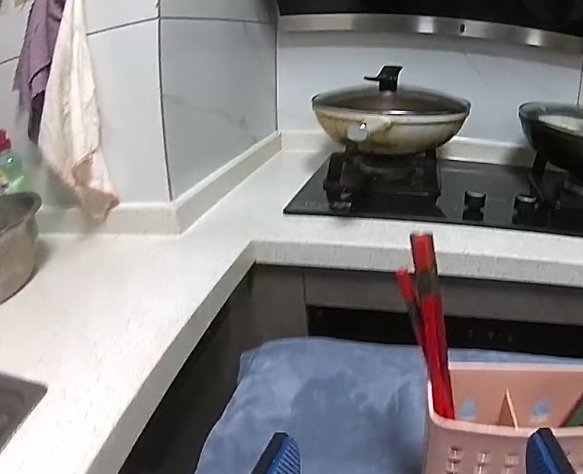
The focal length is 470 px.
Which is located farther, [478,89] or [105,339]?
[478,89]

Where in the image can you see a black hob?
[486,201]

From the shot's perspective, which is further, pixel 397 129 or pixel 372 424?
pixel 397 129

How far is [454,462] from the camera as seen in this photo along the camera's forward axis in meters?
0.27

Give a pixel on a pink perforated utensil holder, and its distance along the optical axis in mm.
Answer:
(509,469), 258 mm

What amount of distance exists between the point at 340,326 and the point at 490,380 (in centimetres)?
48.5

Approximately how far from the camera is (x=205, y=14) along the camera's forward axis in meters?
0.79

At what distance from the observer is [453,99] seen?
0.89 meters

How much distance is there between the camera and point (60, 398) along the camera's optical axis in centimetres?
42.7

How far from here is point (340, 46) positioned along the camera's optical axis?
1.15m

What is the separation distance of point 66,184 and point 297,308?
0.46m

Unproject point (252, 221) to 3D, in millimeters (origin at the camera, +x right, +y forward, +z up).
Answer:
(-67, 806, 27)

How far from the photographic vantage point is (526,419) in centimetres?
31.0

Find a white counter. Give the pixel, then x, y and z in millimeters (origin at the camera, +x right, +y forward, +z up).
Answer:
[103, 354], at (-217, 492, -120)

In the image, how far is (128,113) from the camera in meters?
0.73

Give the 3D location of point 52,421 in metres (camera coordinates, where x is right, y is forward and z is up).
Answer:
(-0.246, 0.396, -0.163)

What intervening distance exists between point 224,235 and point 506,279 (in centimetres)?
45.1

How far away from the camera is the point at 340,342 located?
0.57 meters

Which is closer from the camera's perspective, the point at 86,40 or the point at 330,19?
the point at 86,40

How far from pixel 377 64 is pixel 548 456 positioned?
1.18 meters
